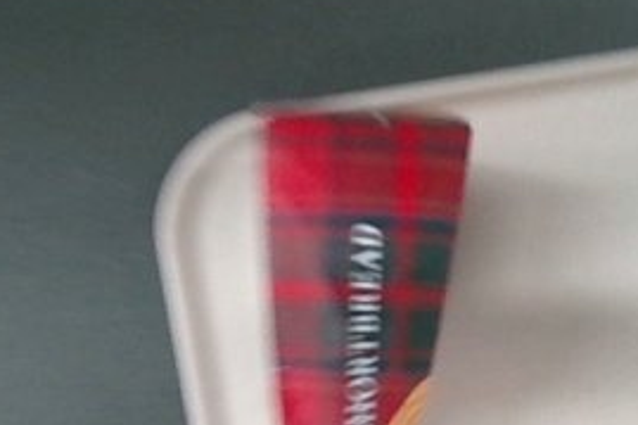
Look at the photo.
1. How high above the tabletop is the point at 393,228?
approximately 10.1cm
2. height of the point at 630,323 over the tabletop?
approximately 0.0cm
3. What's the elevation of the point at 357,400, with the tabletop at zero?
approximately 10.0cm
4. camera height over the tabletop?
approximately 26.7cm
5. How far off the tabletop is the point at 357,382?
approximately 10.1cm
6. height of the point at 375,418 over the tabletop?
approximately 9.9cm
